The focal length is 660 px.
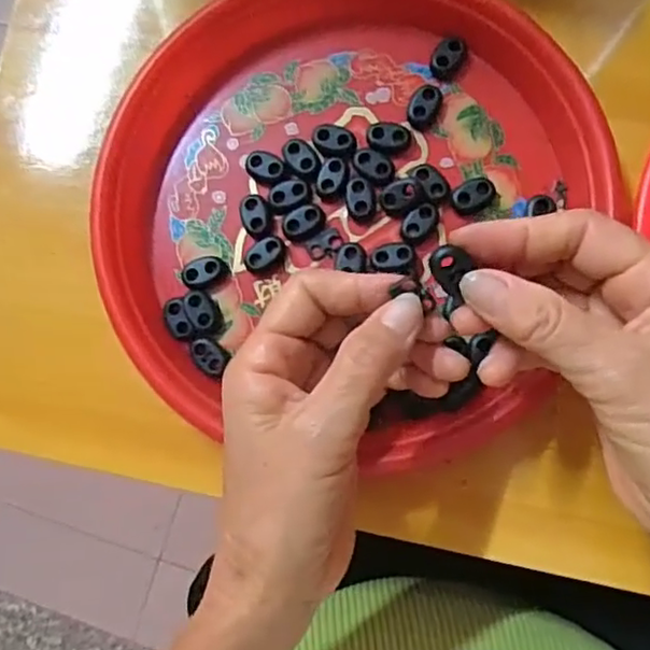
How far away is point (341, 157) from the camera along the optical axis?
1.074 feet

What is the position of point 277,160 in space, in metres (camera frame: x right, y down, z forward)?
(-0.024, -0.083, 0.331)

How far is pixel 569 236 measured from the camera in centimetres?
23.2

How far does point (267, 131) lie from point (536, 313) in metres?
0.18

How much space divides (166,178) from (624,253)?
0.22 meters

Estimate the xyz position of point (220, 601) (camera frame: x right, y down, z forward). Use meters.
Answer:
(-0.036, 0.094, 0.228)

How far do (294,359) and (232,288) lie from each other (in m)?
0.09

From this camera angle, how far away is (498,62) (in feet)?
1.06

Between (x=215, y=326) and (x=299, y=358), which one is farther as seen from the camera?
(x=215, y=326)

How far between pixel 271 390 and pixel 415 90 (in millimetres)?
179

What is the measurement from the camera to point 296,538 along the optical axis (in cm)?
22.2

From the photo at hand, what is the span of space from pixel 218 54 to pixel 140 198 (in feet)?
0.28

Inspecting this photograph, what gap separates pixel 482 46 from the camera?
12.79 inches

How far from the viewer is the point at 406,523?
0.31 metres

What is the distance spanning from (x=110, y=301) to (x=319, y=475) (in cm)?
14.7

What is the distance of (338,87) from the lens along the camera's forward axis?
33.8cm

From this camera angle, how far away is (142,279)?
0.32 meters

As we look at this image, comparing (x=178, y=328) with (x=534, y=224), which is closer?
(x=534, y=224)

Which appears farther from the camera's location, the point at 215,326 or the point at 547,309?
the point at 215,326

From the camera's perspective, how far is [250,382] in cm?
24.2

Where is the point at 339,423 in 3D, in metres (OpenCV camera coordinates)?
(0.005, 0.033, 0.225)

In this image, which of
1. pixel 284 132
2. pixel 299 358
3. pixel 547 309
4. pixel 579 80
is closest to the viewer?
pixel 547 309

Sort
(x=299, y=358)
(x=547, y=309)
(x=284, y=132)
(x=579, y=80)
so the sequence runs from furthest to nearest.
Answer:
(x=284, y=132) > (x=579, y=80) > (x=299, y=358) > (x=547, y=309)
